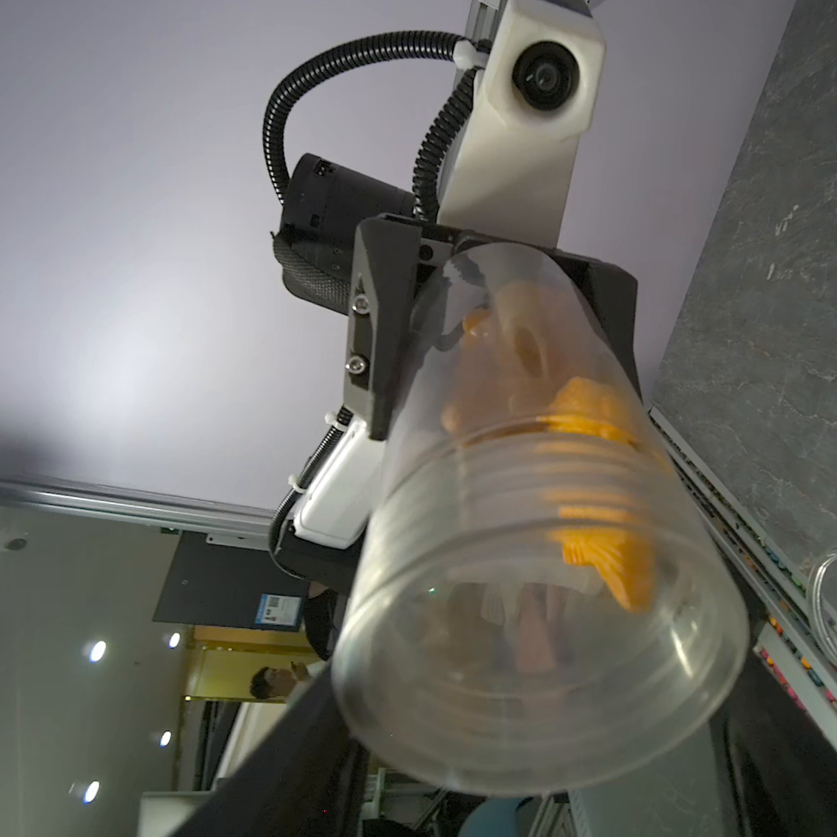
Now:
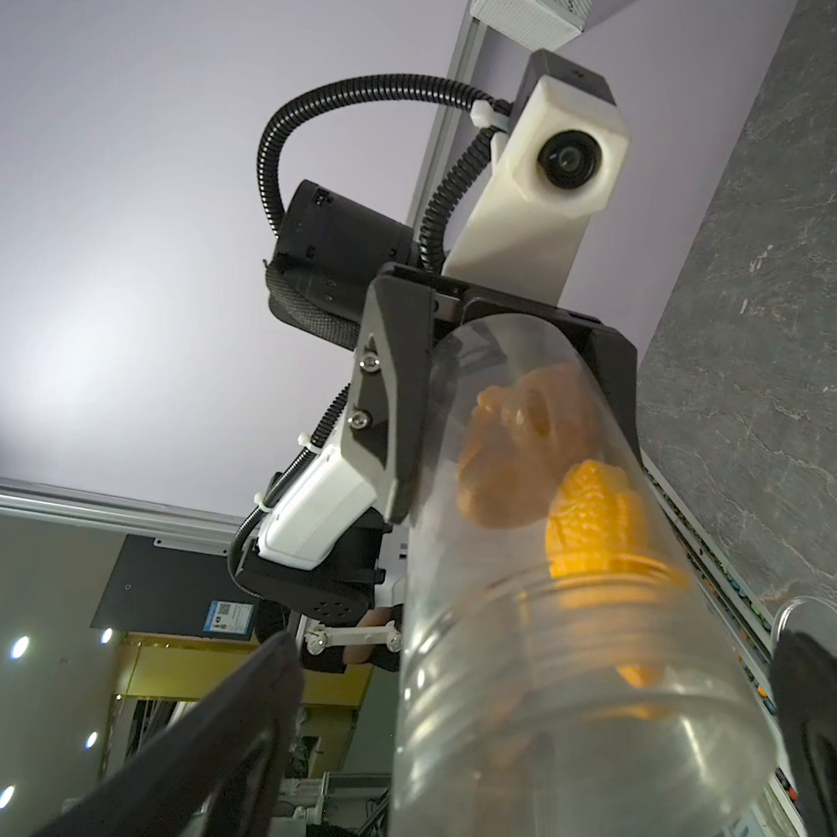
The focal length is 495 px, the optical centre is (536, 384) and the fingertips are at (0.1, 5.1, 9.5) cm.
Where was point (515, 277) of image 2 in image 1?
[509, 220]
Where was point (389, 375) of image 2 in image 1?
[373, 305]
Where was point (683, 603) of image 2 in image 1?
[650, 469]
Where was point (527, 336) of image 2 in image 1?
[523, 260]
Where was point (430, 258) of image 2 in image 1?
[424, 209]
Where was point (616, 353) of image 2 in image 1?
[614, 283]
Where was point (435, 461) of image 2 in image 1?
[414, 376]
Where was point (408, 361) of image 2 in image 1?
[391, 291]
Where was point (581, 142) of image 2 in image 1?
[555, 55]
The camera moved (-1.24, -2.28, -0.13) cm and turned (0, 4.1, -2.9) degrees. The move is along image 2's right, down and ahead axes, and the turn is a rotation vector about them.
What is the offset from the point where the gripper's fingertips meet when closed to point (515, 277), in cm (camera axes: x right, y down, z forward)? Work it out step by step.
Same point in image 1: (509, 220)
Lens distortion: small
With the camera's turn undone = (509, 220) rotated by (0, -4.1, 2.9) degrees = (482, 217)
Shift in y = 217 - 277 = -60 px
Pixels from centre = 217 - 384 = -167 px
Depth = (focal length * move down - pixels from centre * move ahead) / shift = (495 * (-2.28) - (-167) * (-0.13)) / (-60) = (-1128.6 - 21.71) / (-60) = -1150.31 / (-60) = 19.2 cm
Right of the camera: about -0.8 cm
Down from the camera: about -3.9 cm
Offset = (right, down, depth) - fingertips = (-0.8, -3.9, 19.2) - (0.1, 5.1, 9.5) = (-0.9, -9.0, 9.7) cm
Is that point where the fingertips would close? no
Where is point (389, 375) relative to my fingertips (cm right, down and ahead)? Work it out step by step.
Same point in image 1: (373, 305)
Lens distortion: small
With the camera's turn undone = (373, 305) rotated by (0, -4.1, 2.9) degrees = (337, 294)
Shift in y = 294 - 375 = -81 px
Pixels from centre = 294 - 384 = -90 px
Depth = (focal length * move down - pixels from centre * move ahead) / shift = (495 * (-2.28) - (-90) * (-0.13)) / (-81) = (-1128.6 - 11.7) / (-81) = -1140.3 / (-81) = 14.1 cm
Right of the camera = (x - centre x) * depth / focal length = (389 - 536) * 14.1 / 495 = -4.2 cm
Down from the camera = (y - centre y) * depth / focal length = (375 - 384) * 14.1 / 495 = -0.3 cm
Offset = (right, down, depth) - fingertips = (-4.2, -0.3, 14.1) - (0.1, 5.1, 9.5) = (-4.3, -5.4, 4.6) cm
Is that point where the fingertips would close? no
